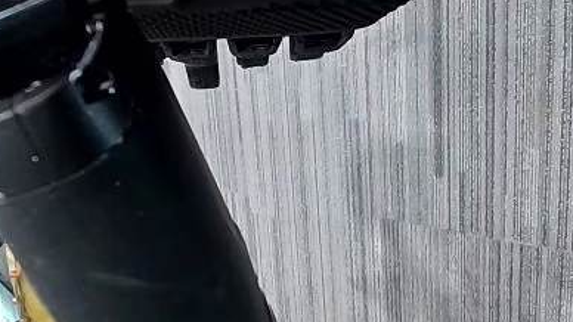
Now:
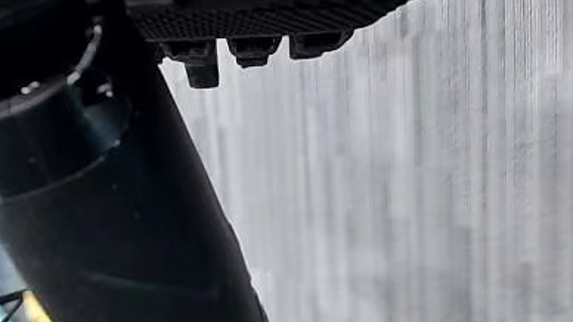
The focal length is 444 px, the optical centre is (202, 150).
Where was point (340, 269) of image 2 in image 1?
[264, 169]
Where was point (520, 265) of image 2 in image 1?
[390, 136]
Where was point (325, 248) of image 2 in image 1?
[252, 153]
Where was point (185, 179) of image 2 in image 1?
on the gripper
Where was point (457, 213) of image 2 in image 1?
[345, 102]
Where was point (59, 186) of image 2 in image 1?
on the gripper
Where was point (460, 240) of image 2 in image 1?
[348, 124]
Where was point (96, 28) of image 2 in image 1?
on the gripper
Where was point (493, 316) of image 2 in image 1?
[373, 184]
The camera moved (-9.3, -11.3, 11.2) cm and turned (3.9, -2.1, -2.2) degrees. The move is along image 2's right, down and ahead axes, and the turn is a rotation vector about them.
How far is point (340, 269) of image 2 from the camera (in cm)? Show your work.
Same point in image 1: (264, 169)
Lens distortion: small
Corrected for the turn = (264, 169) rotated by (-3.9, 2.1, 2.2) degrees = (280, 202)
Disparity in y = 202 − 269 = -67 px
Pixels from centre = 202 − 150 = 52 px
Depth = (focal length × move down − pixels from centre × move ahead) / disparity = (444 × (-11.3) − 52 × 11.2) / (-67) = (-5017.2 − 582.4) / (-67) = -5599.6 / (-67) = 83.6 cm
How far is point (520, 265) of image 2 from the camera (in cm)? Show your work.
Same point in image 1: (390, 136)
Lens distortion: small
Corrected for the turn = (390, 136) rotated by (-3.9, 2.1, 2.2) degrees = (409, 174)
Disparity in x = 409 − 520 = -111 px
Pixels from centre = 409 − 202 = 207 px
Depth = (focal length × move right − pixels from centre × move ahead) / disparity = (444 × (-9.3) − 207 × 11.2) / (-111) = (-4129.2 − 2318.4) / (-111) = -6447.6 / (-111) = 58.1 cm
